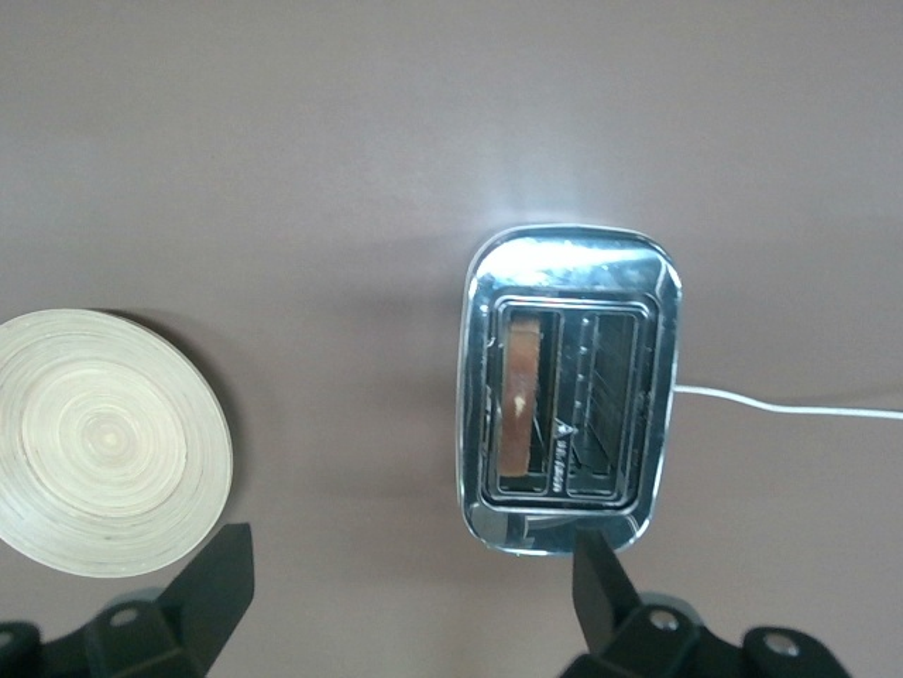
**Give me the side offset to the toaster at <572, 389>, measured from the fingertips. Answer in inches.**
Should be 3.8 in to the right.

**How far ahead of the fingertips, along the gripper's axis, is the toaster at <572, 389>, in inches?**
I'd say 9.1 in.

